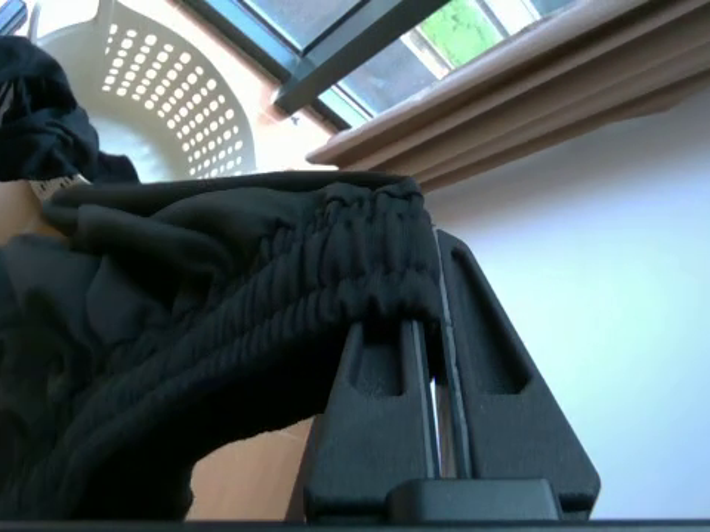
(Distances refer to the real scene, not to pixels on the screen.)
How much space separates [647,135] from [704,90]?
0.428 feet

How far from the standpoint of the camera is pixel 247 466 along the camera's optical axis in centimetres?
119.8

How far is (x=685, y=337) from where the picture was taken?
2.462ft

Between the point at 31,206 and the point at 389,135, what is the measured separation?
83.0 cm

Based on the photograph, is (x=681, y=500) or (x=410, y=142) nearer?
(x=681, y=500)

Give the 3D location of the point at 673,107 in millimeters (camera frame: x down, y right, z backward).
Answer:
(-335, 672, -967)

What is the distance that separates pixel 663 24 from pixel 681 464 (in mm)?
749

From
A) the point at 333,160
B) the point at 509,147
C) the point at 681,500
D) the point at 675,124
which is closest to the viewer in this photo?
the point at 681,500

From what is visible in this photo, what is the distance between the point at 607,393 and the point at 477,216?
58.8 cm

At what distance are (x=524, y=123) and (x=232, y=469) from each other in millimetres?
1066

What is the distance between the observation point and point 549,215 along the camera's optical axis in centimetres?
108.1

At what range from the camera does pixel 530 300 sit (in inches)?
39.65

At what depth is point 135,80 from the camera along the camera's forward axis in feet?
3.613

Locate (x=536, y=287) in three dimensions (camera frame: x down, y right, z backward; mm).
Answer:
(46, 390, -1011)

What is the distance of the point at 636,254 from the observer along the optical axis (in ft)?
2.871

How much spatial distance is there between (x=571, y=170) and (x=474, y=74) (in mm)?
318

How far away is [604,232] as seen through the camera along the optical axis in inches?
37.38

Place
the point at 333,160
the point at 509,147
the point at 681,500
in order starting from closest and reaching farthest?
the point at 681,500 → the point at 509,147 → the point at 333,160

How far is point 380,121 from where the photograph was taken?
1260 millimetres

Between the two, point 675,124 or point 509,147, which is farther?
point 509,147

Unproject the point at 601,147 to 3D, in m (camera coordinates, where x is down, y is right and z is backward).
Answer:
(-0.272, 0.563, -1.061)

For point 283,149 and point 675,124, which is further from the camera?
point 283,149

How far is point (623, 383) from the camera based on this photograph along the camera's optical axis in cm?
79.5
